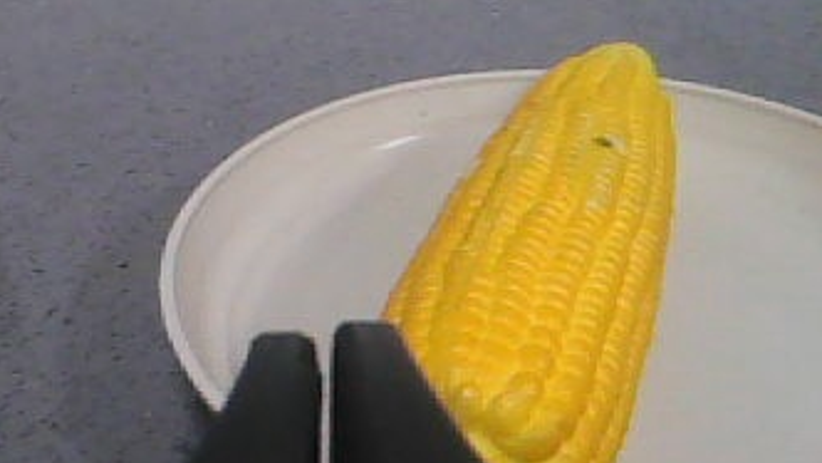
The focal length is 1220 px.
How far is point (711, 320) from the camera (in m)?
0.283
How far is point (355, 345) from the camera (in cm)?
11.0
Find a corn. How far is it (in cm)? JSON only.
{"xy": [523, 308], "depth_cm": 23.1}
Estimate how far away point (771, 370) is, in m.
0.268
